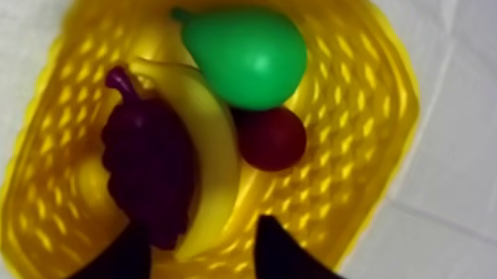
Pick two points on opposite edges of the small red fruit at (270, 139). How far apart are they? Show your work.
True span ≈ 4.4 cm
Endpoints: (237, 140), (306, 138)
Span in pixels = √((306 - 237)² + (140 - 138)²) = 69 px
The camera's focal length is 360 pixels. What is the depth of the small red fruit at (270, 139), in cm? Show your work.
Depth = focal length · true span / span in pixels = 360 · 4.4 / 69 = 23.0 cm
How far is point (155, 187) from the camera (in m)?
0.203
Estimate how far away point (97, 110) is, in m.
0.212
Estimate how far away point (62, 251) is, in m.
0.184
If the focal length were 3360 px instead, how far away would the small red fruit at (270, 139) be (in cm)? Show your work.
Depth = focal length · true span / span in pixels = 3360 · 4.4 / 69 = 214.3 cm
